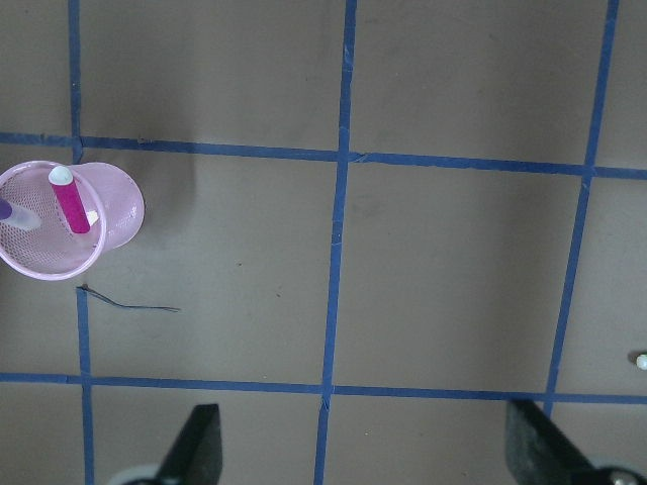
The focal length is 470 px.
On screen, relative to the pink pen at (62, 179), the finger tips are lower.
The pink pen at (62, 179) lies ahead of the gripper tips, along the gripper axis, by 6.9 inches.
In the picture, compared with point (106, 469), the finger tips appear higher.
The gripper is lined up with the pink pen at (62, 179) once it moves 7.8 inches to the left and 3.4 inches up.
